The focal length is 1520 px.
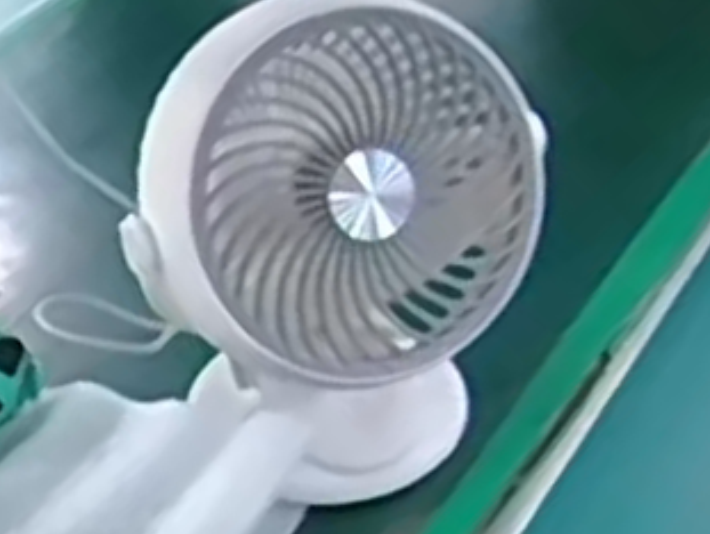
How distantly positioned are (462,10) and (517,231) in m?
0.587

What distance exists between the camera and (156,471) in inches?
20.22

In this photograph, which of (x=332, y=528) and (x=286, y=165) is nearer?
(x=286, y=165)

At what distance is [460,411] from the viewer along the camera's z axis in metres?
0.649

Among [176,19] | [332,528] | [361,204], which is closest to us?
[361,204]

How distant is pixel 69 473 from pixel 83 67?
23.56 inches

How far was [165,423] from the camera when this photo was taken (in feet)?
1.739

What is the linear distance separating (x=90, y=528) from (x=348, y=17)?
197 millimetres

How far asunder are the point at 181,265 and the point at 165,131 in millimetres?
50

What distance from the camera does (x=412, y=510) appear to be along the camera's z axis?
632 millimetres

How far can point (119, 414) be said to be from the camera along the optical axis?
540mm

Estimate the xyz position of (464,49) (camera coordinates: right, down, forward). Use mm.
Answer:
(39, -78, 548)

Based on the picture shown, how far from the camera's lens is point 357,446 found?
0.612 meters

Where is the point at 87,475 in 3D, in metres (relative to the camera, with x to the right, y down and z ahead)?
(-0.090, 0.070, 0.513)

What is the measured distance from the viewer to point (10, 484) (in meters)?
0.523

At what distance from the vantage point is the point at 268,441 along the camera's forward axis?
0.503 metres

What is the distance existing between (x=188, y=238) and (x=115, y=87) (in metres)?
0.615

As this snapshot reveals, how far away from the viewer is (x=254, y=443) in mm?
504

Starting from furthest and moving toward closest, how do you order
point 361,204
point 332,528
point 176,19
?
point 176,19 > point 332,528 > point 361,204

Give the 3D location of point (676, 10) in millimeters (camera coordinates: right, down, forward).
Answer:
(225, -179, 1066)

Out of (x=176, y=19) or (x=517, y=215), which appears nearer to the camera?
(x=517, y=215)

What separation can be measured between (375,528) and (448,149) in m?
0.156

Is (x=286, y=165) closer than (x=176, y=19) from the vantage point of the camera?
Yes
